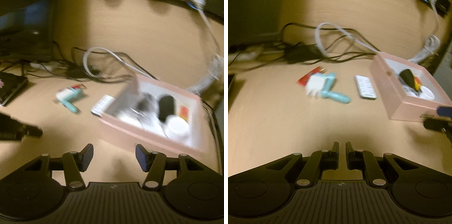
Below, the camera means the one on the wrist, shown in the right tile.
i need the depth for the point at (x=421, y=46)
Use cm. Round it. Close to 39 cm.
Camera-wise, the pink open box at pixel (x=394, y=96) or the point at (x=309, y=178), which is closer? The nearer one is the point at (x=309, y=178).
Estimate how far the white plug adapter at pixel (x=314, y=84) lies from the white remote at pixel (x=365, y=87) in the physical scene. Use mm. I get 120 mm.
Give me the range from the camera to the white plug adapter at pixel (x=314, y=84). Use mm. Its depth is about 242 mm.
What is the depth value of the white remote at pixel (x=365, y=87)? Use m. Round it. It's about 0.30 m away.
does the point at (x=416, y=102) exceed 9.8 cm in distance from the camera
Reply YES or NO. YES
